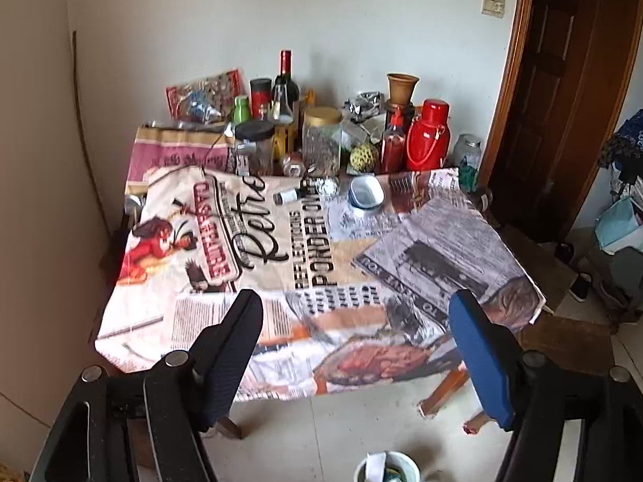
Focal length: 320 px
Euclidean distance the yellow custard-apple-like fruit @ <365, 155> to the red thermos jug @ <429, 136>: 16 cm
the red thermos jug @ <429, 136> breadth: 10 cm
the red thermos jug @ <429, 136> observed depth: 75 cm
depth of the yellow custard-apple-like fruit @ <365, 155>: 79 cm
